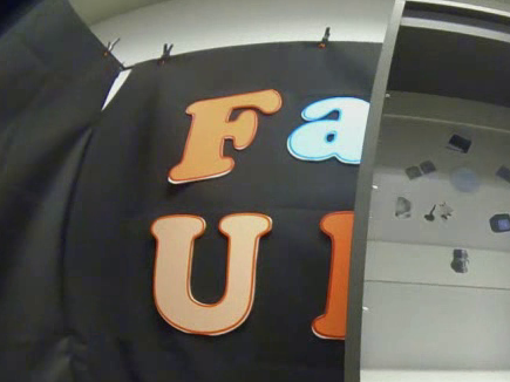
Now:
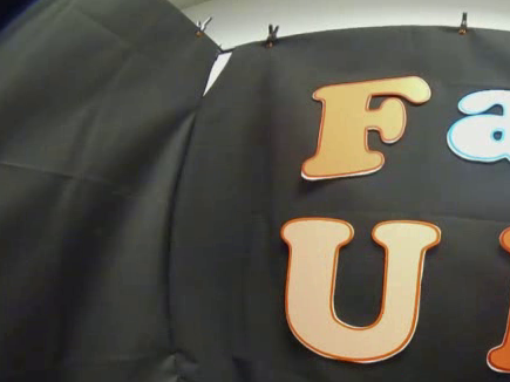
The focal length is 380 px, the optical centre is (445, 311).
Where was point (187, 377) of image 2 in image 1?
[78, 356]
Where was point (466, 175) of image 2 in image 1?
[299, 172]
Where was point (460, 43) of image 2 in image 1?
[317, 56]
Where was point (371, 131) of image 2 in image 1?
[226, 140]
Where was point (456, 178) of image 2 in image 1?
[290, 176]
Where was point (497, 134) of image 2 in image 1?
[330, 136]
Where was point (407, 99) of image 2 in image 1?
[260, 110]
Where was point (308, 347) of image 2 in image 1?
[171, 324]
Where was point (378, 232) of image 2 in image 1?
[223, 224]
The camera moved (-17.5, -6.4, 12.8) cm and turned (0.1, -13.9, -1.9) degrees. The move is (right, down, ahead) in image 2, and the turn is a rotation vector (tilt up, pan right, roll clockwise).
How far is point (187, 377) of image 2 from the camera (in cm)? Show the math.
Same point in image 1: (78, 356)
Lens distortion: too large to triangulate
Estimated depth ~ 67.7 cm
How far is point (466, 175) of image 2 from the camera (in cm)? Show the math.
Same point in image 1: (299, 172)
Lens distortion: too large to triangulate
Estimated depth ~ 70.1 cm
